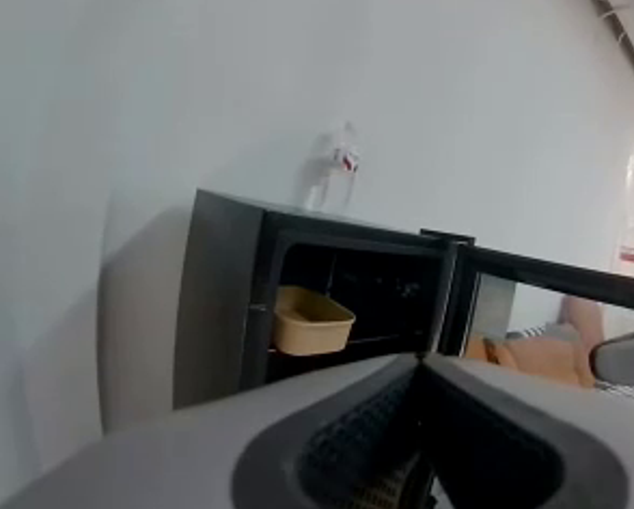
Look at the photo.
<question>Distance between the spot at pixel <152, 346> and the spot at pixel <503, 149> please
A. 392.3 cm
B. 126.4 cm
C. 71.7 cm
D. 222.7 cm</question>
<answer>B</answer>
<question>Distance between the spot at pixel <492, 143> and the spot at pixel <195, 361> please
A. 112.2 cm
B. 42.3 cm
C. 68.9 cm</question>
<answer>A</answer>
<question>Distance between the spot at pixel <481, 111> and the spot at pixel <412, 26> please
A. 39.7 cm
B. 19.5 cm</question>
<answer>A</answer>
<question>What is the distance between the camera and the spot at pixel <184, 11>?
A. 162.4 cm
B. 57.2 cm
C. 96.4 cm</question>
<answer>B</answer>
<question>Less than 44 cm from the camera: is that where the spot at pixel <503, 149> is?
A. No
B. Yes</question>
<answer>A</answer>
